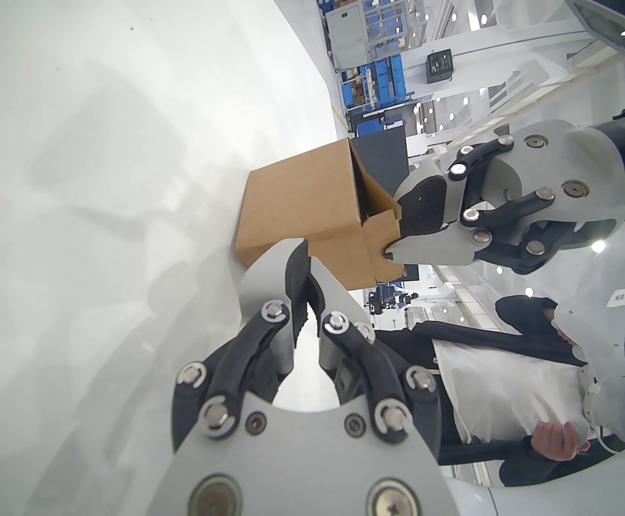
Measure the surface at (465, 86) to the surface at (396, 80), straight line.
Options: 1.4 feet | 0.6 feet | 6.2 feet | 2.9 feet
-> 6.2 feet
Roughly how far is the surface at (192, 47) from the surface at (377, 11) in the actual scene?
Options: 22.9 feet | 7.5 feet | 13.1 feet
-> 22.9 feet
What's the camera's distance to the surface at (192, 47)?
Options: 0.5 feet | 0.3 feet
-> 0.5 feet
